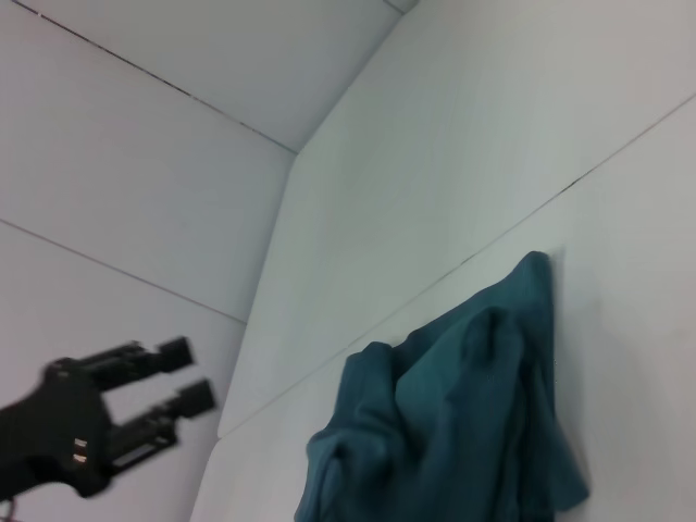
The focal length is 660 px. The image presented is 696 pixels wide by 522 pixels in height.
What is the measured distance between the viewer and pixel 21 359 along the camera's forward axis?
92.3cm

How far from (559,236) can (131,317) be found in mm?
762

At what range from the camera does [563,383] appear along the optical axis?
0.37 meters

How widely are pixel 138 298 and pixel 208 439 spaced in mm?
245

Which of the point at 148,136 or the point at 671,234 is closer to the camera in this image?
the point at 671,234

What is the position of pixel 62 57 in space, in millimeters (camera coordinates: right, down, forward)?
(-482, -343, 1098)

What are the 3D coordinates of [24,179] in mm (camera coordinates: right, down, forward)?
(-496, -127, 1001)

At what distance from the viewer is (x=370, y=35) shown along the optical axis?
42.78 inches

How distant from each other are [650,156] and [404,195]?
352 mm

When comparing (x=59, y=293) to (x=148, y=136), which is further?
(x=148, y=136)

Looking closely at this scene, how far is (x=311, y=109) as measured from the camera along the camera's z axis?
1.22 m

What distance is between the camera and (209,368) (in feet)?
3.47

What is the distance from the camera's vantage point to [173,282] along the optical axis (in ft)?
3.53

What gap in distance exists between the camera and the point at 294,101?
1206mm

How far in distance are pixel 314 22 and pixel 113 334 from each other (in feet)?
1.92

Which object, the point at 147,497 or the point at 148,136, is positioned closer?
the point at 147,497

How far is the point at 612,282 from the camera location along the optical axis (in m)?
0.37
